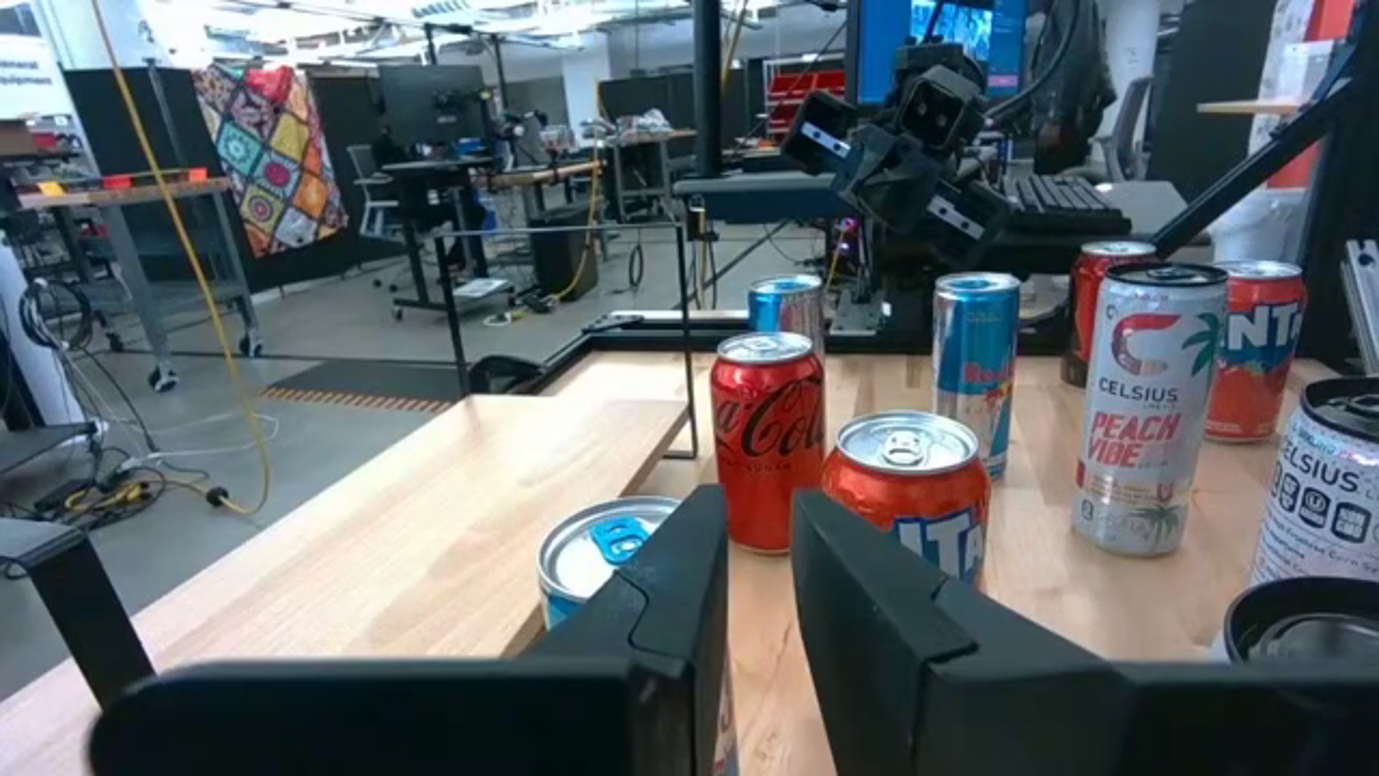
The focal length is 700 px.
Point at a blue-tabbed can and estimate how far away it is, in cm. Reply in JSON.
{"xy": [974, 294], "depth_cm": 43.0}
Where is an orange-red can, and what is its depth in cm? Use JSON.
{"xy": [908, 477], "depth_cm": 25.4}
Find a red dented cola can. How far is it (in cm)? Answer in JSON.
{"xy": [768, 369], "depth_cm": 37.7}
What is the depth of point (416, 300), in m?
4.506
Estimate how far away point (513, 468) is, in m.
0.454
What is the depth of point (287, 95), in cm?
520.2
